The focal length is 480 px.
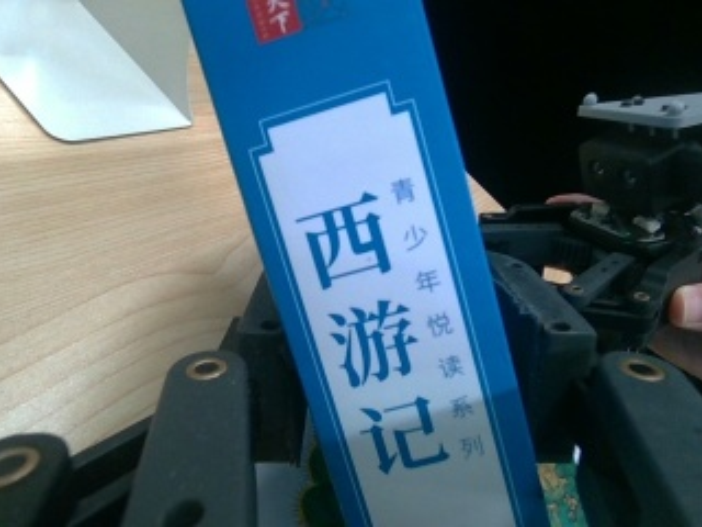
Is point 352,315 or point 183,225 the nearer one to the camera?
point 352,315

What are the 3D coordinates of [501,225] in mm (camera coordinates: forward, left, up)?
(258, -81, 21)

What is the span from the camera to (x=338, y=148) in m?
0.064

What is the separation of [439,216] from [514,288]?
0.028 meters

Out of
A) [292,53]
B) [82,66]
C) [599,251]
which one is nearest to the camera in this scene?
[292,53]

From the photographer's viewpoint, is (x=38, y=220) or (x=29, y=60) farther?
(x=29, y=60)

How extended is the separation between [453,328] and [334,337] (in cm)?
1.7

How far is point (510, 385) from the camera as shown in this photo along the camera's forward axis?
70mm

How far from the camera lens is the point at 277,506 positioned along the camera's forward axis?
162 mm

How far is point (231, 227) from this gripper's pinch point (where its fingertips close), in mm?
162

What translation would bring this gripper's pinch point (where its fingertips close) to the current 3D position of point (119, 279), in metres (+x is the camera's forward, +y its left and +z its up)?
(0.086, 0.106, 0.000)

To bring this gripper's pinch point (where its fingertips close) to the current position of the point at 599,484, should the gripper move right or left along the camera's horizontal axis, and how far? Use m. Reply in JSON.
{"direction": "right", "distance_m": 0.029}

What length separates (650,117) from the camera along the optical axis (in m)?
0.211

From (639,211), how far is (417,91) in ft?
0.659

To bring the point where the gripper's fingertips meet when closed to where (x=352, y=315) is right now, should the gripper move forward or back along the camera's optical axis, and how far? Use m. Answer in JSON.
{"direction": "back", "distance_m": 0.045}

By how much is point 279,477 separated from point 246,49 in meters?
0.150

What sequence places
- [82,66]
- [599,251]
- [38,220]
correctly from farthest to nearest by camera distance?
[82,66] > [599,251] > [38,220]

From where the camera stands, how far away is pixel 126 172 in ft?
0.782

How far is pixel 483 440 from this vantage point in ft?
0.234

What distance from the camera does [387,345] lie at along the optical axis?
0.069m

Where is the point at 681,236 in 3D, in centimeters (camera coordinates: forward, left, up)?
(21.4, -14.8, 1.2)

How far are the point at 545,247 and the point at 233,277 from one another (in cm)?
15.9

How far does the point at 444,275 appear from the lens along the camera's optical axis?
67 millimetres

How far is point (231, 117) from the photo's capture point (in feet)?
0.209

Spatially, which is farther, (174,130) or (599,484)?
(174,130)

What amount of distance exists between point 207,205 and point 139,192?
0.116 feet

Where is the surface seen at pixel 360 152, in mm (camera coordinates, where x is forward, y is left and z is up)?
(64, -1, 15)
